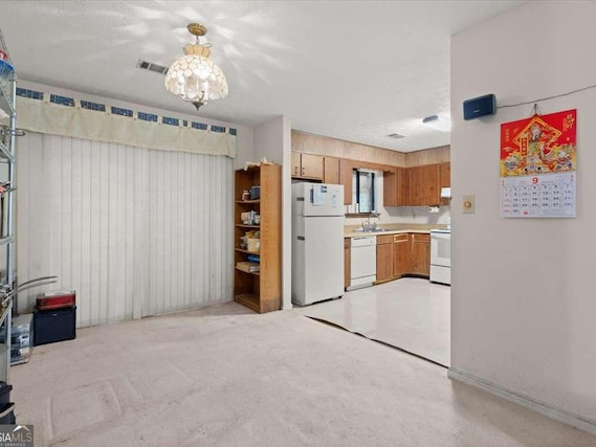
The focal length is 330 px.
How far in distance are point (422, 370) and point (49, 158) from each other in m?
3.95

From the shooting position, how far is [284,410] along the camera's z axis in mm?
2009

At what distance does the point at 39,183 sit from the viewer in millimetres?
3286

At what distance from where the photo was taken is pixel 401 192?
6527mm

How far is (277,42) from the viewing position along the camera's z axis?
8.02 ft

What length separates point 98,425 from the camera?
74.4 inches

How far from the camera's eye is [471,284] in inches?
89.3

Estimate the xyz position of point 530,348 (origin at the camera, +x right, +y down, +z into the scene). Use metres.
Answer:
(1.42, 0.76, 2.00)

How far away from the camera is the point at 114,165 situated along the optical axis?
145 inches

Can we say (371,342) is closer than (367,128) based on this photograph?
Yes

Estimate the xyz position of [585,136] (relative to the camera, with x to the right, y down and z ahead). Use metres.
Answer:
(1.58, -0.48, 1.80)

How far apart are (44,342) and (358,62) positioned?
376 cm

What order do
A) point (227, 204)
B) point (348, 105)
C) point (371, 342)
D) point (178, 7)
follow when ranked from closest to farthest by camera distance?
point (178, 7), point (371, 342), point (348, 105), point (227, 204)

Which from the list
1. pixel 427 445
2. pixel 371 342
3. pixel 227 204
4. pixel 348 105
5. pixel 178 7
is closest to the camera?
pixel 427 445

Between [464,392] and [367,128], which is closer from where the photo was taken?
[464,392]

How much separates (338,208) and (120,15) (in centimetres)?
324

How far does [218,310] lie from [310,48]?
123 inches

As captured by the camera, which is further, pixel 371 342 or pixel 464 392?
pixel 371 342

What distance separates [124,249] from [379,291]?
358 cm

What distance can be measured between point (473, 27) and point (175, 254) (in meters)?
3.72

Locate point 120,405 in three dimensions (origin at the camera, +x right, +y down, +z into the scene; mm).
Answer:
(-1110, 1144, 2085)

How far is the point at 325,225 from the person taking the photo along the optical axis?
4480 mm

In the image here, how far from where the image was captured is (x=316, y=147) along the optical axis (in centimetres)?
510
